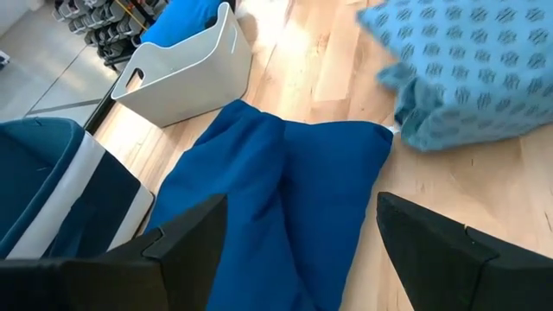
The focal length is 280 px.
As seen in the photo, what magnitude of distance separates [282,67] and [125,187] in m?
0.264

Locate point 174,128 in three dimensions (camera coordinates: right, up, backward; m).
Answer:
(-0.170, 0.048, -0.453)

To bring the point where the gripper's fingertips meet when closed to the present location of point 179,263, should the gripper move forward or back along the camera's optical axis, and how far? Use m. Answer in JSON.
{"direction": "back", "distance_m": 0.044}

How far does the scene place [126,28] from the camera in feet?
9.604

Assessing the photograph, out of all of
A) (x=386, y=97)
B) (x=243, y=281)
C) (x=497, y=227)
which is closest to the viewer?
(x=243, y=281)

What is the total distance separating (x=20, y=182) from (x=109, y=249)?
0.209m

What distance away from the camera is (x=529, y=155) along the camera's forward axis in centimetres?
20.5

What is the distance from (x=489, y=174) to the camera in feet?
0.687

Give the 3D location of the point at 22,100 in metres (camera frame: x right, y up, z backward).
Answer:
(-3.362, 0.753, -3.635)

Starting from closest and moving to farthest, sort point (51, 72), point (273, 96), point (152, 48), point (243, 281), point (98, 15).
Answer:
point (243, 281) < point (273, 96) < point (152, 48) < point (98, 15) < point (51, 72)

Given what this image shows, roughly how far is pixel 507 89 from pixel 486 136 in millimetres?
45

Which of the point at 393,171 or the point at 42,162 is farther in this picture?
the point at 42,162

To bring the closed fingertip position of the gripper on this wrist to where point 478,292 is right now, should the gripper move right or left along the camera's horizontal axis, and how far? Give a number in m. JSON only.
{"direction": "right", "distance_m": 0.033}

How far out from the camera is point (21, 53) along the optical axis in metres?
3.692

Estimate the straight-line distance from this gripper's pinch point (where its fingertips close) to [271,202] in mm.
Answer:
83

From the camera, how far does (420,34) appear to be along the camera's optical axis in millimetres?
200

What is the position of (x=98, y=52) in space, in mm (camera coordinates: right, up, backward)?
(-2299, 1351, -3539)

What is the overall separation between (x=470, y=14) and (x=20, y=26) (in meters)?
5.310

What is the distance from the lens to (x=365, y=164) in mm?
222

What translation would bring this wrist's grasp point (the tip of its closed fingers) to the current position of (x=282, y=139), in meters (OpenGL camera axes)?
(-0.008, 0.033, -0.102)

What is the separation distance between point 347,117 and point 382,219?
215 mm

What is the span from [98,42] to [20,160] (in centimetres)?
368.8

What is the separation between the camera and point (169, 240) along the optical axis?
67mm

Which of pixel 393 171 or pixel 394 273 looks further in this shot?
pixel 393 171

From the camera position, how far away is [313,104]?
33.9 centimetres

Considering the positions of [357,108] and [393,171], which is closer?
[393,171]

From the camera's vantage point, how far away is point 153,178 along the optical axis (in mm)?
403
